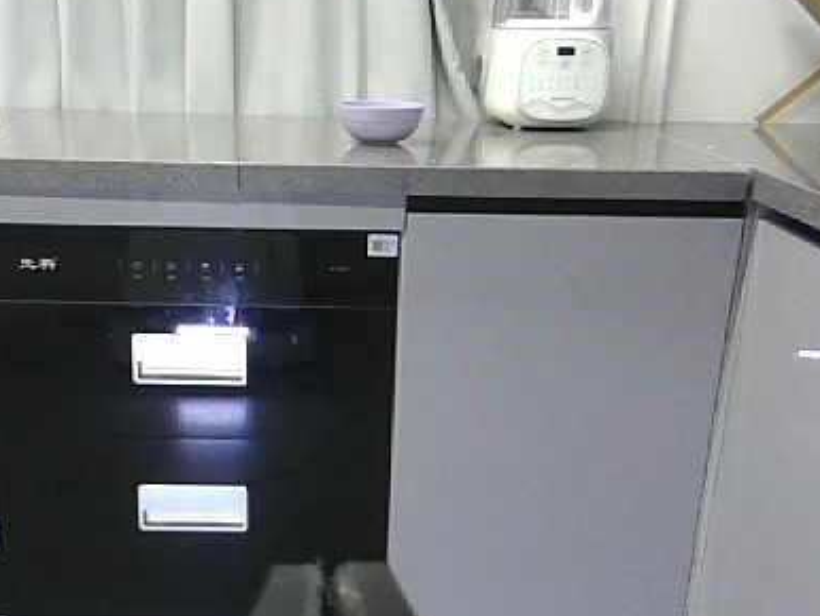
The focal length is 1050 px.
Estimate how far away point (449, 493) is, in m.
1.585
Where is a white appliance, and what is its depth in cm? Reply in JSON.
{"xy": [549, 30], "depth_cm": 175.7}
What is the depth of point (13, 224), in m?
1.436
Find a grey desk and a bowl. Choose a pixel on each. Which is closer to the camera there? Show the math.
Grey desk: at (164, 170), depth: about 140.6 cm
Bowl: at (381, 117), depth: about 155.7 cm
Comparison: 140.6 < 155.7
Closer: grey desk
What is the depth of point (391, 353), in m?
1.506
